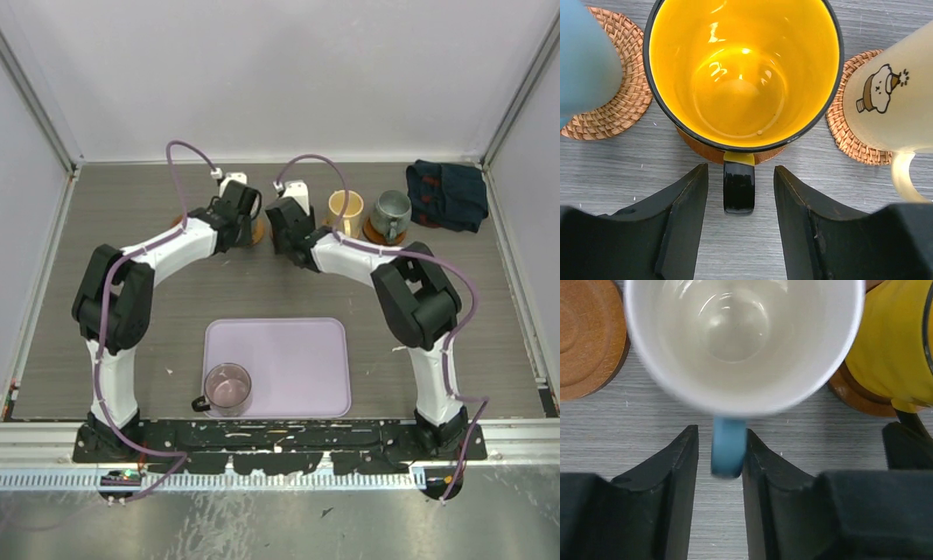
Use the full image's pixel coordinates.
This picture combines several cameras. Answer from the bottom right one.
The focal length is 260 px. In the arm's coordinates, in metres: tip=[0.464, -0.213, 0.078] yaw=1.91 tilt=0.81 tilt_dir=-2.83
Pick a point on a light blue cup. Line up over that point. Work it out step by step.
Light blue cup: at (741, 322)
Spot straight below the gripper: (717, 432)
Gap right in the picture ≈ 0.013 m
Gap up in the picture ≈ 0.063 m
Picture right, in the arm's axes = (cos(yaw), sin(yaw)) = (cos(1.91), sin(1.91)) = (-0.333, 0.943)
Picture up, in the arm's axes = (-sin(yaw), cos(yaw)) = (-0.943, -0.333)
Move = gap right × picture right + gap up × picture up = 0.013 × (-0.333, 0.943) + 0.063 × (-0.943, -0.333) = (-0.064, -0.009) m
Goal = tip + move = (0.464, -0.213) + (-0.064, -0.009) = (0.400, -0.222) m
Length of the move = √((-0.064)² + (-0.009)²) = 0.065 m
Lined up before moving (within 0.02 m)? 0.065 ≥ 0.02, so no
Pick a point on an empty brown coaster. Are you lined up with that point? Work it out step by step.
Empty brown coaster: at (560, 319)
Spot straight below the gripper: (717, 432)
Gap right in the picture ≈ -0.116 m
Gap up in the picture ≈ 0.074 m
Picture right, in the arm's axes = (cos(yaw), sin(yaw)) = (cos(1.91), sin(1.91)) = (-0.333, 0.943)
Picture up, in the arm's axes = (-sin(yaw), cos(yaw)) = (-0.943, -0.333)
Move = gap right × picture right + gap up × picture up = -0.116 × (-0.333, 0.943) + 0.074 × (-0.943, -0.333) = (-0.031, -0.134) m
Goal = tip + move = (0.464, -0.213) + (-0.031, -0.134) = (0.433, -0.347) m
Length of the move = √((-0.031)² + (-0.134)²) = 0.138 m
Lined up (within 0.02 m)? 0.138 ≥ 0.02, so no
